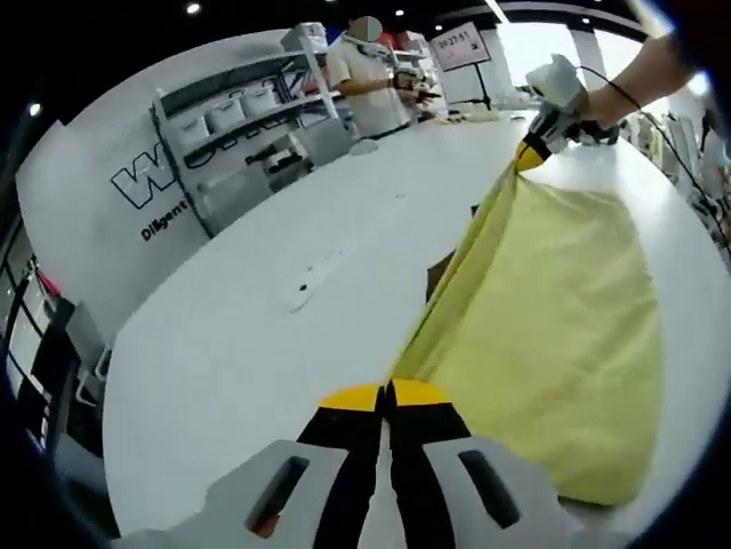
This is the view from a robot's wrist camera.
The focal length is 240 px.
The range from the camera to the yellow garment at pixel [560, 332] is twelve centimetres.
From the lens, the white table at pixel [251, 343] is about twenty-two centimetres away.
From where the picture was taken, the surface at [170, 208] is about one hundred sixty-one centimetres away.
Measured from the camera, the farther of the surface at [222, 144] and the surface at [340, 191] is the surface at [222, 144].
